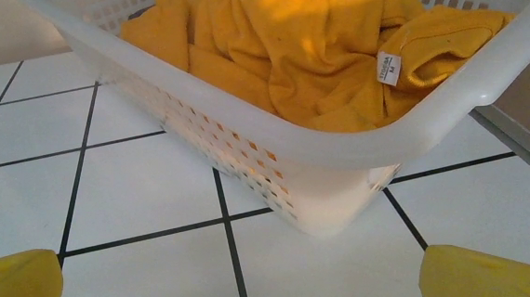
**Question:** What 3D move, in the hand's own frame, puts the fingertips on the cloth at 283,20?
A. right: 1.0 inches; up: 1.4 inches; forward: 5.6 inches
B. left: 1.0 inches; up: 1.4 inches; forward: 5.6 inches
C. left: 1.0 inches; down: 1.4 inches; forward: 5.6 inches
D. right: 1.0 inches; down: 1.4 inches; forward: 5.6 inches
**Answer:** A. right: 1.0 inches; up: 1.4 inches; forward: 5.6 inches

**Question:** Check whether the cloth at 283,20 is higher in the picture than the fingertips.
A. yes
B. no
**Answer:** A. yes

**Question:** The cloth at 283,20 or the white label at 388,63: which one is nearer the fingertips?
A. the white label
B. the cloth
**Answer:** A. the white label

